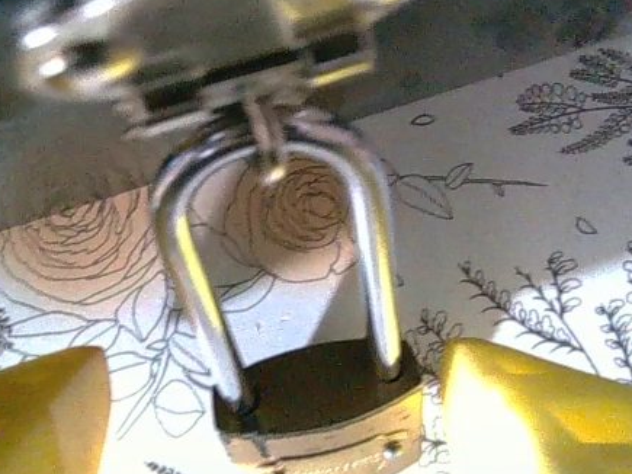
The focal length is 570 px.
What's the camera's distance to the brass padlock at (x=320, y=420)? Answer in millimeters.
The camera is 86 mm from the brass padlock.
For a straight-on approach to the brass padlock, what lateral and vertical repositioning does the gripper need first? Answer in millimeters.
7 mm right and 1 mm down, roughly.
